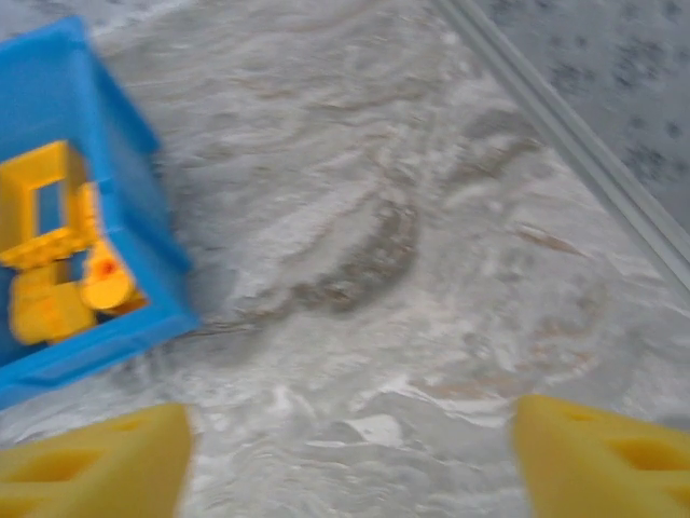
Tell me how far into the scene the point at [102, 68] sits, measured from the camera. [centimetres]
From the lens, the point at [102, 68] is about 32.1 cm away.
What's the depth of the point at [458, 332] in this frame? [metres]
The z-distance from the camera to the point at [458, 332] is 0.297 m.
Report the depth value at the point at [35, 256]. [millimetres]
The distance between the lens and the point at [35, 256] is 336 mm.
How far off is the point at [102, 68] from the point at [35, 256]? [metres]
From the point at [35, 256] to the point at [102, 68] it is 0.159 m.
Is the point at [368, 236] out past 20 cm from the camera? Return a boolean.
true
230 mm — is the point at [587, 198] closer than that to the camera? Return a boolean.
false
